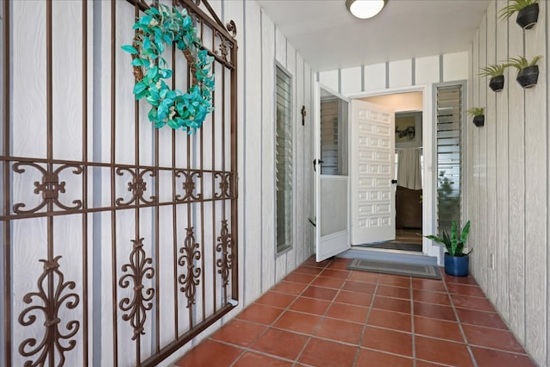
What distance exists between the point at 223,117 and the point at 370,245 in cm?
300

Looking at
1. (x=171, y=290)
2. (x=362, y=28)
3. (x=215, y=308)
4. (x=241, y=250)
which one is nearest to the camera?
(x=171, y=290)

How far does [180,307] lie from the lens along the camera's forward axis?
1669 mm

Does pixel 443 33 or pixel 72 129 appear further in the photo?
pixel 443 33

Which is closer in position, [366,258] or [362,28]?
[362,28]

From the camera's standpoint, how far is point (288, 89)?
3.22 metres

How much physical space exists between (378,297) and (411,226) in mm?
3971

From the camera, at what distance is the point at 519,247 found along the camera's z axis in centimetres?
183

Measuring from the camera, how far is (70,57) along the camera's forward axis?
1.12 metres

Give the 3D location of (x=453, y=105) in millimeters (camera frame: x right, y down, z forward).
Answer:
(2106, -918, 3495)

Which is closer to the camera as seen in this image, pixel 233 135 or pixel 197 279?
pixel 197 279

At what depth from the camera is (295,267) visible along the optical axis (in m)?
3.36

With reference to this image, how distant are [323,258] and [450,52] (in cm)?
280

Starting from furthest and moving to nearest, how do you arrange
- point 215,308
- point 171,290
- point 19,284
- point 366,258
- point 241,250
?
1. point 366,258
2. point 241,250
3. point 215,308
4. point 171,290
5. point 19,284

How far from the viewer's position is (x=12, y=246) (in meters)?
0.96

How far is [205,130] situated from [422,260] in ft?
9.93

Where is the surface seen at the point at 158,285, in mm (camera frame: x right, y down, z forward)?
(-583, 510, 1481)

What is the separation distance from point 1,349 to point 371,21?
3.26 meters

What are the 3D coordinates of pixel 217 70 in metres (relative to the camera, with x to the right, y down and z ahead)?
(-0.39, -0.77, 2.02)

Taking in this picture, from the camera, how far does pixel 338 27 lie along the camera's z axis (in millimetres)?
2883

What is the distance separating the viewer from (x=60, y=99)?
108 cm

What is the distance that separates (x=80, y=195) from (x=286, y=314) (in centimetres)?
164

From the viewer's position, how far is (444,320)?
211 centimetres
